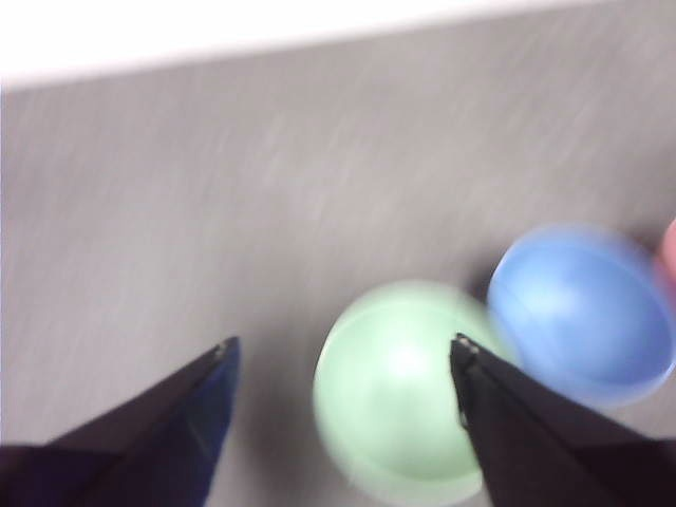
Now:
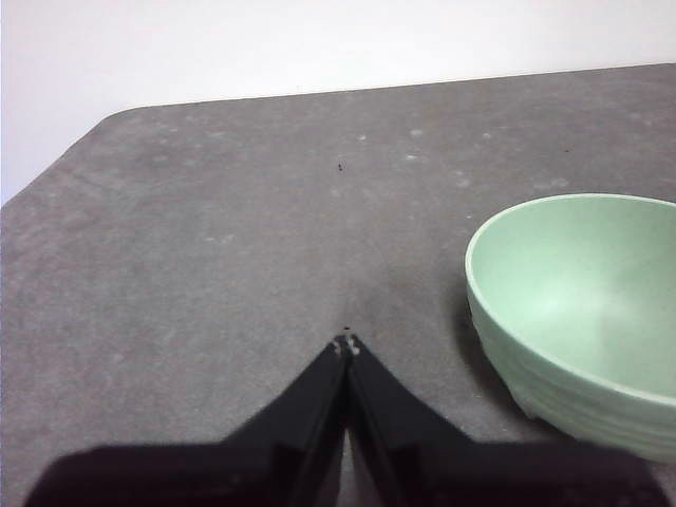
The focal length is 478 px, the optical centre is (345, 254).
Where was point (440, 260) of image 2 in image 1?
[304, 306]
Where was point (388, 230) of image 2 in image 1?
[260, 275]
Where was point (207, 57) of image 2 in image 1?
[31, 41]
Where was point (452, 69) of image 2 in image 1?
[299, 33]
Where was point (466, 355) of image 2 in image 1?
hidden
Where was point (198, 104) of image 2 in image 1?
[30, 87]
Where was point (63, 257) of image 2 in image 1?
out of view
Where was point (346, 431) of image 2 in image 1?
on the gripper
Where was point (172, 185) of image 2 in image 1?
[44, 232]
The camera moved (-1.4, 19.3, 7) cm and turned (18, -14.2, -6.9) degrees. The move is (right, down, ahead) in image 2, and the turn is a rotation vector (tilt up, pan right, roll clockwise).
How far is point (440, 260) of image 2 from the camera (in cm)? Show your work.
In image 1: (304, 306)
Lens distortion: small
Corrected for the turn = (304, 306) rotated by (-18, 14.2, 6.9) degrees = (409, 472)
Parallax in y = 472 − 260 = 212 px
Pixels from centre = 472 − 254 = 218 px
Depth = (focal length × move down − pixels from centre × move ahead) ÷ parallax = (478 × 19.3 − 218 × 7) ÷ 212 = (9225.4 − 1526) ÷ 212 = 7699.4 ÷ 212 = 36.3 cm
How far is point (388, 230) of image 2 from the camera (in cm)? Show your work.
In image 1: (260, 275)
Lens distortion: small
Corrected for the turn = (260, 275) rotated by (-18, 14.2, 6.9) degrees = (367, 428)
Parallax in y = 428 − 230 = 198 px
Pixels from centre = 428 − 254 = 174 px
Depth = (focal length × move down − pixels from centre × move ahead) ÷ parallax = (478 × 19.3 − 174 × 7) ÷ 198 = (9225.4 − 1218) ÷ 198 = 8007.4 ÷ 198 = 40.4 cm
